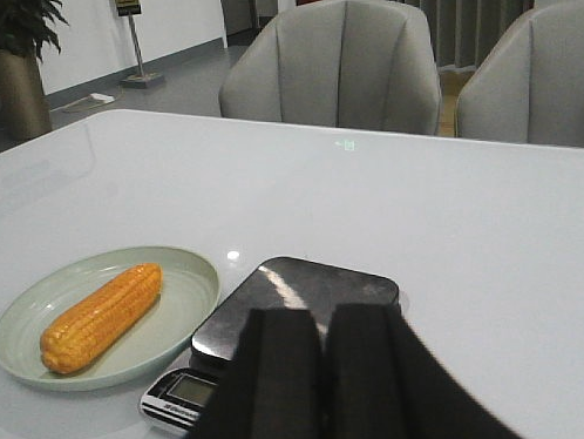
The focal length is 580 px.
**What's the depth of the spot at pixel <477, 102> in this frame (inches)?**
41.7 inches

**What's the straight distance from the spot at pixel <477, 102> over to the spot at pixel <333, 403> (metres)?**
1.059 metres

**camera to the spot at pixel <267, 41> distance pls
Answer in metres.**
1.264 metres

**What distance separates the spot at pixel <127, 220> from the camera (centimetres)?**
74.7 centimetres

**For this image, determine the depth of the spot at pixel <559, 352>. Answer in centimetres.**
46.7 centimetres

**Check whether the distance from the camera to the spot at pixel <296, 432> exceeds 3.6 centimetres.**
Yes

